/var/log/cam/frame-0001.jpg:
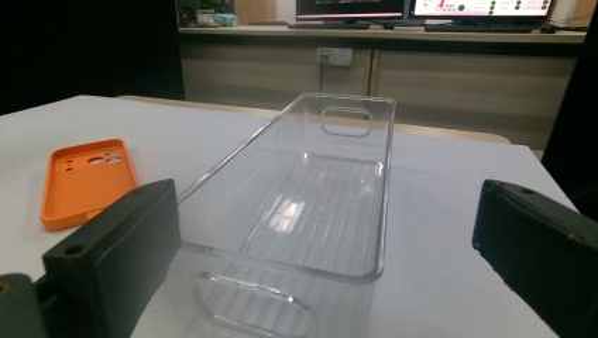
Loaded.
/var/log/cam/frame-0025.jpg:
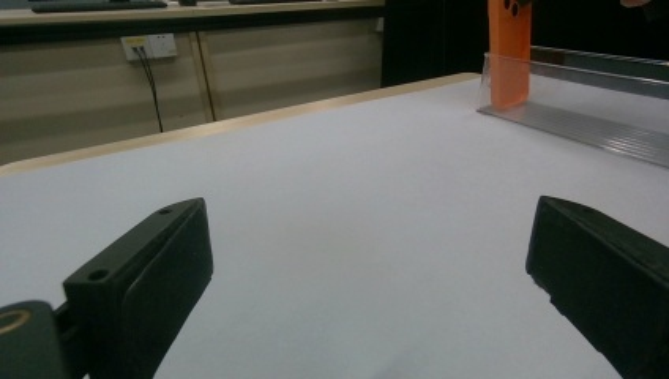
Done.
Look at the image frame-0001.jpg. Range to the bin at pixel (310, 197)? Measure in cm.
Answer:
28.3 centimetres
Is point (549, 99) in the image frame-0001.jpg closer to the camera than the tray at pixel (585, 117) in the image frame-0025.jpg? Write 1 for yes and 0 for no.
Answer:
0
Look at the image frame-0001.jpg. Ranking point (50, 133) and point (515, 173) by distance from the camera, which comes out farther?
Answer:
point (50, 133)
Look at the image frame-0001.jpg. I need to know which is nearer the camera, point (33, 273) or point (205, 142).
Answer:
point (33, 273)
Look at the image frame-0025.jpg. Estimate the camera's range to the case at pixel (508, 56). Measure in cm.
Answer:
42.8 centimetres
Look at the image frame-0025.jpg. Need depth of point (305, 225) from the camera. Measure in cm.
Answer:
25.1 centimetres
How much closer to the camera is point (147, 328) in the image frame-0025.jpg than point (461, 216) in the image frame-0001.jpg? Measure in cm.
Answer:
19.3 centimetres
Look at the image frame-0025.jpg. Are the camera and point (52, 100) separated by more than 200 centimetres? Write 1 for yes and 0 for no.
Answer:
0
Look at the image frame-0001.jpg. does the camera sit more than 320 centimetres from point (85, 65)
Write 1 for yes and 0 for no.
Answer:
0
